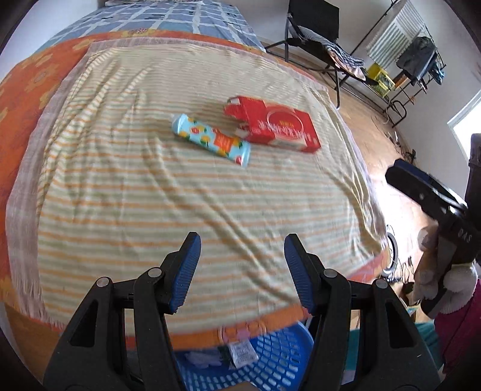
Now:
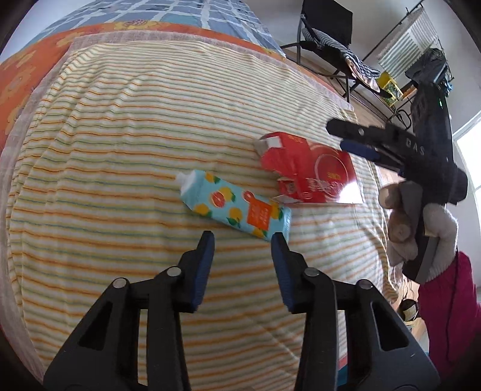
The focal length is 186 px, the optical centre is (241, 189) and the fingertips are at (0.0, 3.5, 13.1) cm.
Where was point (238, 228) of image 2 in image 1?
[207, 147]
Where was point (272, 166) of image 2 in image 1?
[231, 113]
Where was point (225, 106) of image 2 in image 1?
[205, 85]
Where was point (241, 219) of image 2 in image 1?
[209, 141]
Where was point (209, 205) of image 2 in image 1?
[188, 132]
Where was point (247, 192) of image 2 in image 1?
[215, 128]
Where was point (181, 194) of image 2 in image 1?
[172, 127]
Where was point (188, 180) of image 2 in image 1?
[176, 118]
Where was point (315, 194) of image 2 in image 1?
[266, 131]
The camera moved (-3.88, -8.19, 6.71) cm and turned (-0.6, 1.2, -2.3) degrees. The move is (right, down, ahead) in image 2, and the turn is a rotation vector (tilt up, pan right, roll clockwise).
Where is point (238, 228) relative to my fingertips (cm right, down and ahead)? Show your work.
Same point in image 1: (207, 147)
Lens distortion: small
Without the rotation = (207, 147) rotated by (0.6, -1.2, 2.3) degrees = (205, 143)
Shift in y = 143 - 228 = -85 px
Pixels from centre = 143 - 189 = -46 px
Depth = (focal length * move down - pixels from centre * move ahead) / shift = (186 * (-8.19) - (-46) * 6.71) / (-85) = (-1523.34 - (-308.66)) / (-85) = -1214.68 / (-85) = 14.3 cm
Right of the camera = (x - centre x) * depth / focal length = (238 - 241) * 14.3 / 186 = -0.2 cm
Down from the camera = (y - centre y) * depth / focal length = (228 - 189) * 14.3 / 186 = 3.0 cm
Offset = (right, down, depth) - fingertips = (-0.2, 3.0, 14.3) - (0.0, 3.5, 13.1) = (-0.2, -0.5, 1.2) cm
Between the fingers? maybe
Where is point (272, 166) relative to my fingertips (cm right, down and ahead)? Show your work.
Same point in image 1: (231, 113)
Lens distortion: too large to triangulate
Depth ~ 15.3 cm
Right of the camera = (x - centre x) * depth / focal length = (272 - 241) * 15.3 / 186 = 2.6 cm
Down from the camera = (y - centre y) * depth / focal length = (166 - 189) * 15.3 / 186 = -1.9 cm
Offset = (right, down, depth) - fingertips = (2.6, -1.9, 15.3) - (0.0, 3.5, 13.1) = (2.6, -5.4, 2.2) cm
Between the fingers? no
